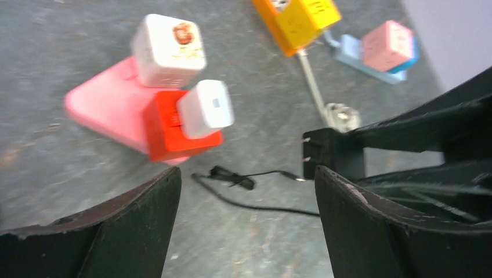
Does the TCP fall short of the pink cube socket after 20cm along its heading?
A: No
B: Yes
B
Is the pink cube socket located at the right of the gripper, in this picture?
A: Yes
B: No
A
